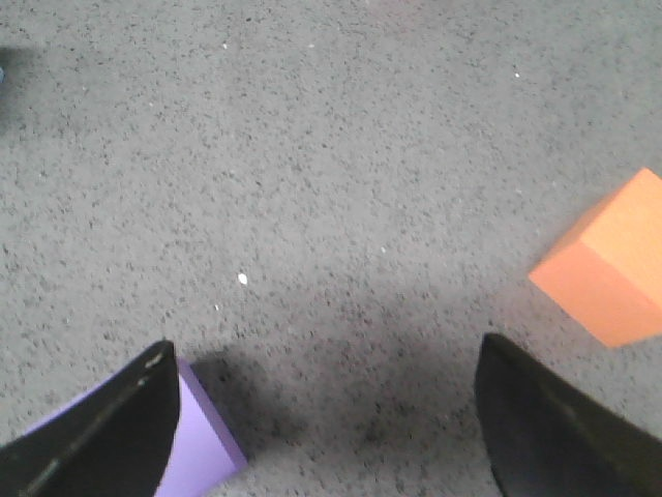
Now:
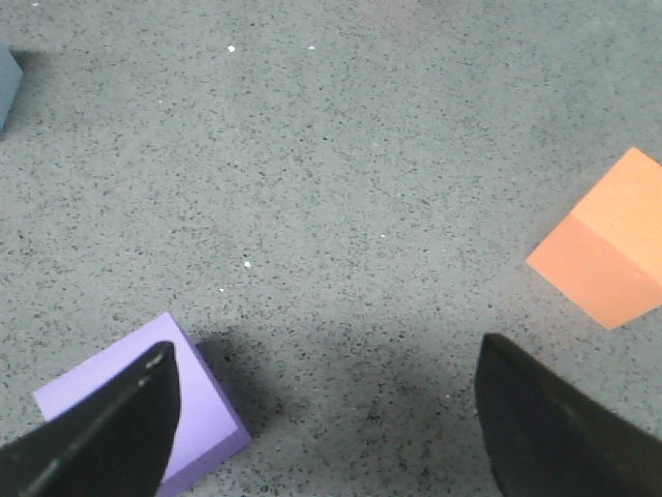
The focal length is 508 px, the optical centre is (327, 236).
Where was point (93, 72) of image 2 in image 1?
[79, 72]
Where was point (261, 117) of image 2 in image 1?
[257, 122]
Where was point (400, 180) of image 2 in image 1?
[402, 191]
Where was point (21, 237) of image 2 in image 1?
[6, 252]
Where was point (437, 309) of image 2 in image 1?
[437, 326]
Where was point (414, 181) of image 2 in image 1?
[416, 192]
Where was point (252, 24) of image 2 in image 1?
[248, 19]
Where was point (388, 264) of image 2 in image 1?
[388, 280]
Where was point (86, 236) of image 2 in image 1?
[75, 251]
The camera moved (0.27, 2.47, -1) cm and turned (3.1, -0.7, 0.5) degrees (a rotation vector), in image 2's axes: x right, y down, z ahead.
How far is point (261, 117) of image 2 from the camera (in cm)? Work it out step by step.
Match in image 1: (257, 122)
Lens distortion: small
Without the rotation = (257, 122) rotated by (-3.1, 0.7, -0.5) degrees = (263, 151)
Disparity in y = 151 - 117 = 34 px
Pixels from centre = 151 - 236 = -85 px
Depth = (focal length * move down - pixels from centre * move ahead) / disparity = (508 * 2.47 - (-85) * (-1)) / 34 = (1254.76 - 85) / 34 = 1169.76 / 34 = 34.4 cm
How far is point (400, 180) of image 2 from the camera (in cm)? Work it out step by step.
Match in image 1: (402, 191)
Lens distortion: small
Without the rotation = (402, 191) rotated by (-3.1, 0.7, -0.5) degrees = (408, 218)
Disparity in y = 218 - 180 = 38 px
Pixels from centre = 218 - 236 = -18 px
Depth = (focal length * move down - pixels from centre * move ahead) / disparity = (508 * 2.47 - (-18) * (-1)) / 38 = (1254.76 - 18) / 38 = 1236.76 / 38 = 32.5 cm
